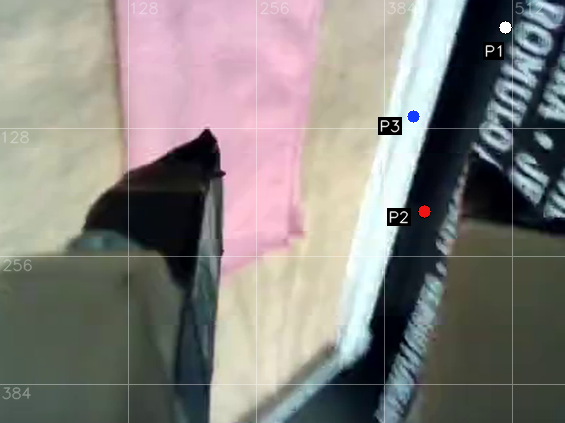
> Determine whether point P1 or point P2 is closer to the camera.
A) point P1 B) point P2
A) point P1
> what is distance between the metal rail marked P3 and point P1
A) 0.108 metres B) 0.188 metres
A) 0.108 metres
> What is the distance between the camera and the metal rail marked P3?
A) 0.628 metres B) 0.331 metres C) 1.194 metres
A) 0.628 metres
